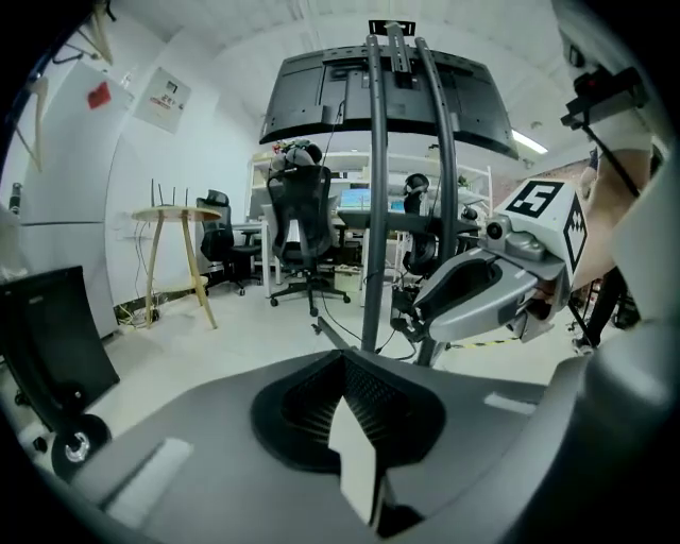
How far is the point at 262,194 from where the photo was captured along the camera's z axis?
2.02 meters

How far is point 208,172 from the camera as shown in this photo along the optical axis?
1.38 metres

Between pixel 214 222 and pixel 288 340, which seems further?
pixel 214 222

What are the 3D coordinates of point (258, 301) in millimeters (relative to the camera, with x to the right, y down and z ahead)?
(-739, 269, 1359)

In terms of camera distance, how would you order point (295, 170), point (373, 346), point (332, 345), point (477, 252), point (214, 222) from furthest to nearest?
point (214, 222) > point (295, 170) > point (332, 345) > point (373, 346) > point (477, 252)

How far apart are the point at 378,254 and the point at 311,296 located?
0.91 m

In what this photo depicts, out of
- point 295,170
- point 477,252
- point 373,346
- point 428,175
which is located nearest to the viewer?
point 477,252

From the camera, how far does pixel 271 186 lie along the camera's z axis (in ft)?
3.56

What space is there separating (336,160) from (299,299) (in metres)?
2.16

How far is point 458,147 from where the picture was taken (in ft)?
7.22

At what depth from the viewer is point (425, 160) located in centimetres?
198.7

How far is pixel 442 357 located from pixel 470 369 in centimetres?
15.5

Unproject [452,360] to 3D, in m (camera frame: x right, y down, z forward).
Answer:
(0.582, 0.461, 0.663)

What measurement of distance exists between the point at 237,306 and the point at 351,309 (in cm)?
96.5

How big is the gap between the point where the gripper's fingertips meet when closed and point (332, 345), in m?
0.78

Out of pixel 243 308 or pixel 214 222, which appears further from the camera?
pixel 214 222

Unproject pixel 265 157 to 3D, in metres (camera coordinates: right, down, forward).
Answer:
(-1.221, -1.880, 2.159)

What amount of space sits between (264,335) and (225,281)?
4.626 ft

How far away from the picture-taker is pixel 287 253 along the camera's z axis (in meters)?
1.14

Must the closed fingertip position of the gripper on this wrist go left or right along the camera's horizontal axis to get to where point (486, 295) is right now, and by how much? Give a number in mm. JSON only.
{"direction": "right", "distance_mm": 109}

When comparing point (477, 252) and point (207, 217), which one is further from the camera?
point (207, 217)

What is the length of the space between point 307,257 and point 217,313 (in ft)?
2.73

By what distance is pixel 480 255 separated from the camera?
0.14 metres

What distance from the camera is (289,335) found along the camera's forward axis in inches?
34.70

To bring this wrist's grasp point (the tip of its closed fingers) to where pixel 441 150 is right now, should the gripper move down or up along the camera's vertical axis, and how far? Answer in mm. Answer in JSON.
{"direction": "up", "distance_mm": 403}

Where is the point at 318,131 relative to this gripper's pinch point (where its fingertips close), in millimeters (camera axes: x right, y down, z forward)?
(-97, -642, 427)

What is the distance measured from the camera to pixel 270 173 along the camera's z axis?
1.04 m
